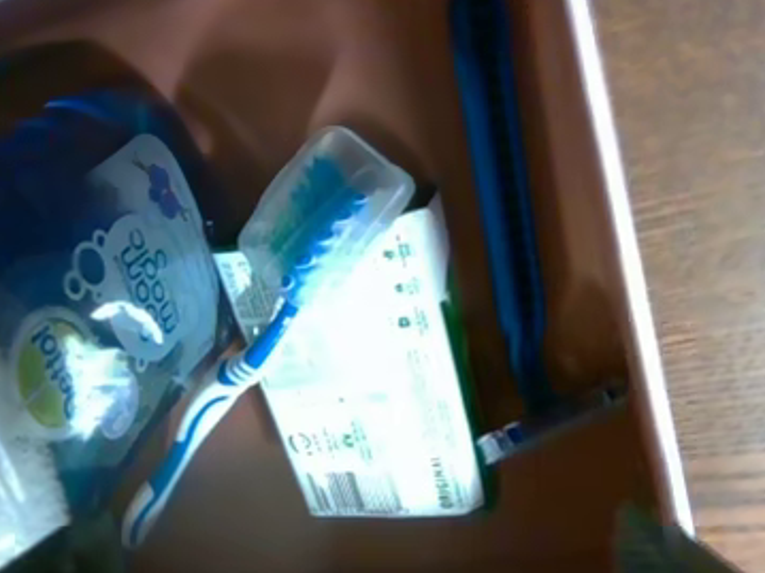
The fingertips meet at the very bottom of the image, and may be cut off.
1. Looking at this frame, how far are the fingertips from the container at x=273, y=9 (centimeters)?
12.9cm.
